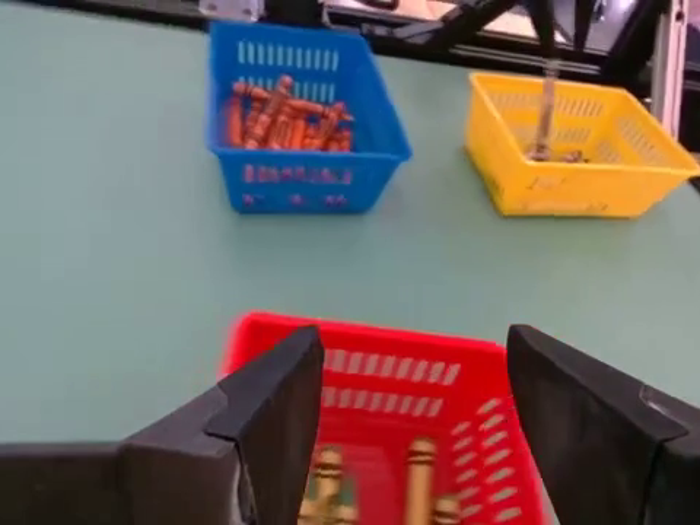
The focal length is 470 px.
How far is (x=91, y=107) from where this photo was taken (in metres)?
0.34

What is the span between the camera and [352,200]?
31.1 cm

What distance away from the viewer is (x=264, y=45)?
360 millimetres

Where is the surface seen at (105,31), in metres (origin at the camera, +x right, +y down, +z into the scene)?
(-0.207, -0.196, 0.409)

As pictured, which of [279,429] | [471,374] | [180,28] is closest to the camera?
[279,429]

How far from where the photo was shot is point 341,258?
0.30 metres

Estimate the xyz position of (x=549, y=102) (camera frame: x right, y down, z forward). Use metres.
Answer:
(0.169, -0.135, 0.392)

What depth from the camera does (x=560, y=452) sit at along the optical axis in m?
0.08

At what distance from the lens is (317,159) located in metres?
0.27

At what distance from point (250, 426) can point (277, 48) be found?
35.5 cm

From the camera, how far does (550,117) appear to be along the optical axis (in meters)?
0.40

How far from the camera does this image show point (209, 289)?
0.27 m

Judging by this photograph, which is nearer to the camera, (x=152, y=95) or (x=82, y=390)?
(x=82, y=390)

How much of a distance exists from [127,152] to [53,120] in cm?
5.6

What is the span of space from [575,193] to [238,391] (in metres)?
0.34

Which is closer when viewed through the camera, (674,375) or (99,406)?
(99,406)

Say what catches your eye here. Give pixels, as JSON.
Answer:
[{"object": "red tray", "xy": [382, 363]}]

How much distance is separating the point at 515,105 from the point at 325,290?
238 mm
